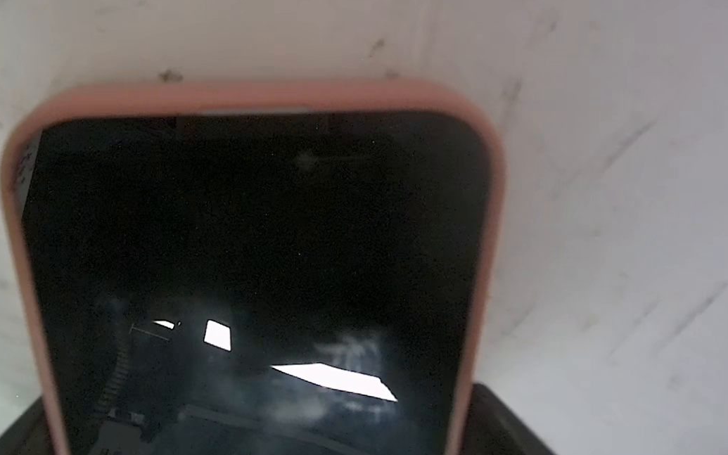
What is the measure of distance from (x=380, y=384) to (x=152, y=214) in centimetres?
4.7

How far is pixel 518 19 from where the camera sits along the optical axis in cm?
7.6

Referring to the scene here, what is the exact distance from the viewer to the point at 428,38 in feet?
0.244

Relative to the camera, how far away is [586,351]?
112 mm

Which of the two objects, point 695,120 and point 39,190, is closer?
point 39,190

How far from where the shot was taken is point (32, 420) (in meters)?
0.079

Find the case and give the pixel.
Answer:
(250, 93)

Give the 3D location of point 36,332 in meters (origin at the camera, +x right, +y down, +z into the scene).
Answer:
(-0.052, 0.016, 0.070)

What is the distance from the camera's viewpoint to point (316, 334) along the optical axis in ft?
0.267

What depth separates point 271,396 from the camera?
85 mm

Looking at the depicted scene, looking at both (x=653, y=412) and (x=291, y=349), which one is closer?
(x=291, y=349)

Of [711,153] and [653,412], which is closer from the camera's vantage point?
[711,153]

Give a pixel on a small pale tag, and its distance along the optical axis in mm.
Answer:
[26, 167], 59 mm

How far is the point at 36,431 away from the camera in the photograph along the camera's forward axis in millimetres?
78

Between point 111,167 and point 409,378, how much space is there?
5.9 cm

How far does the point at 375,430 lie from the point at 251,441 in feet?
0.073

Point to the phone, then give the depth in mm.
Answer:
(256, 239), 71 mm

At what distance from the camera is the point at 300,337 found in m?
0.081

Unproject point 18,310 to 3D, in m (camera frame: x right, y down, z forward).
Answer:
(-0.064, 0.015, 0.081)

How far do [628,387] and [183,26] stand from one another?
11.3 cm
